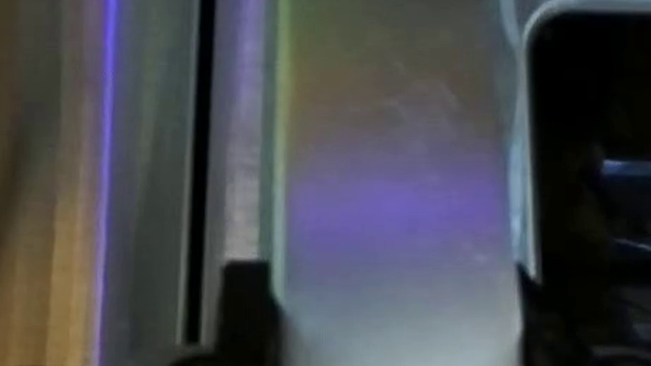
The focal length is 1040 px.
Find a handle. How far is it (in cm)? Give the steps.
Position in the image: (393, 157)
Edges: (260, 199), (506, 184)
Apparent size = √((506 − 260)² + (199 − 184)²) = 246 px
Actual size ≈ 3.9 cm
Distance = focal length × actual size / apparent size = 1040 × 3.9 / 246 = 16.5 cm
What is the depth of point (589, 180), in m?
0.21
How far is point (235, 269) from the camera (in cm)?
16.1
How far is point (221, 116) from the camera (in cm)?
19.9
